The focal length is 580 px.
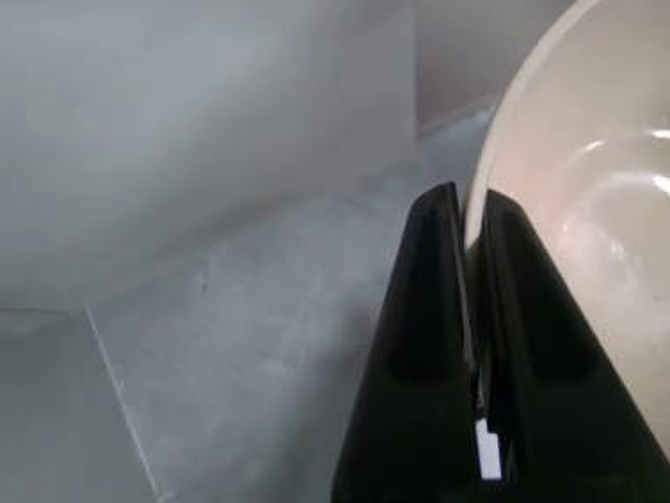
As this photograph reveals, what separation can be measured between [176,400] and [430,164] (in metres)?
0.40

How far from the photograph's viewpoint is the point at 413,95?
1.486 feet

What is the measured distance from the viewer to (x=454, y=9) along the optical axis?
1.918 feet

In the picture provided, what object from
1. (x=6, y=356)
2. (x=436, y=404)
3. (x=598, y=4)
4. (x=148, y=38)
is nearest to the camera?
(x=436, y=404)

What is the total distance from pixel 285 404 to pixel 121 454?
0.18 meters

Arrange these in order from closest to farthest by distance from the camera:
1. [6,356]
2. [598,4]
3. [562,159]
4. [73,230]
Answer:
[598,4] < [562,159] < [73,230] < [6,356]

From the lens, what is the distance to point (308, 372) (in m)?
0.68

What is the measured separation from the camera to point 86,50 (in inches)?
9.70

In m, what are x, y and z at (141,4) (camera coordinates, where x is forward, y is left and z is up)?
(0.233, 0.073, 0.095)

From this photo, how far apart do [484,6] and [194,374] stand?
51.3 cm

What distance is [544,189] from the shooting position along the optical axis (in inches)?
5.93

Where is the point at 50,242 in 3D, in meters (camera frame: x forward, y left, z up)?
(0.418, 0.186, 0.007)

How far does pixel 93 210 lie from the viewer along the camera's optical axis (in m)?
0.40

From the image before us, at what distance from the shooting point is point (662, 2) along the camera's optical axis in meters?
0.12

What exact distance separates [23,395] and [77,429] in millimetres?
79

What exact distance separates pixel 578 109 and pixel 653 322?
6.8 cm

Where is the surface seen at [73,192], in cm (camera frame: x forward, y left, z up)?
(36.4, 15.0, 3.5)

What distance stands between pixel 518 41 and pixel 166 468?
599 mm

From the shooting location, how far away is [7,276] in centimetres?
44.5

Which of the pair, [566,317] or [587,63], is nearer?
[566,317]

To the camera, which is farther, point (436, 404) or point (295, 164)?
point (295, 164)

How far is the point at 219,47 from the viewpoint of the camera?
0.28 metres

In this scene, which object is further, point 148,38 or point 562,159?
point 148,38
